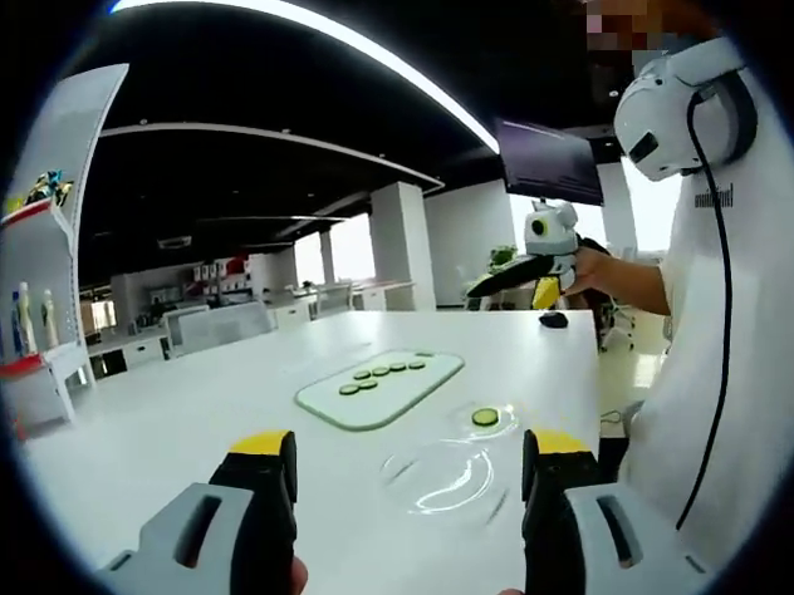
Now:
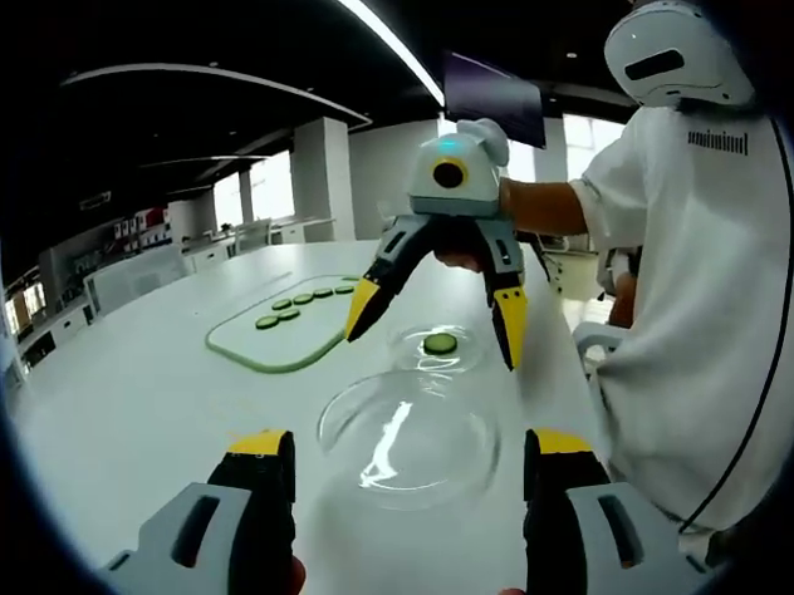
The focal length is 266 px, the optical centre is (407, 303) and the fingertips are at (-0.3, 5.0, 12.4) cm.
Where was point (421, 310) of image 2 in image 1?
[478, 387]
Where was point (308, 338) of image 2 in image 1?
[384, 405]
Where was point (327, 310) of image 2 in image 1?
[401, 383]
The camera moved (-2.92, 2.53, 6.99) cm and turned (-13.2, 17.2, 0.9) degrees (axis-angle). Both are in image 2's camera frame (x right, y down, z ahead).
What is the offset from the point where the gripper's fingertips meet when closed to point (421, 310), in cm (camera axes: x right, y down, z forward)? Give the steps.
In image 1: (478, 387)
Lens distortion: too large to triangulate
Estimated depth ~ 34.6 cm
Right of the camera = (x - centre x) * depth / focal length = (421 - 407) * 34.6 / 266 = 1.8 cm
Down from the camera = (y - centre y) * depth / focal length = (310 - 303) * 34.6 / 266 = 0.9 cm
Offset = (right, down, depth) - fingertips = (1.8, 0.9, 34.6) - (-0.3, 5.0, 12.4) = (2.1, -4.1, 22.2) cm
Between the fingers? no
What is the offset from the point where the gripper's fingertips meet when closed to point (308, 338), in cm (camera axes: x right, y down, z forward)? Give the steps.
In image 1: (384, 405)
Lens distortion: small
Without the rotation = (384, 405) rotated by (13.2, -17.2, -0.9) degrees = (304, 345)
Shift in y = 345 - 338 = 7 px, too small to triangulate
Estimated depth ~ 27.9 cm
Right of the camera ~ -11.0 cm
Down from the camera ~ 3.9 cm
Offset = (right, down, depth) - fingertips = (-11.0, 3.9, 27.9) - (-0.3, 5.0, 12.4) = (-10.7, -1.1, 15.5) cm
Between the fingers? no
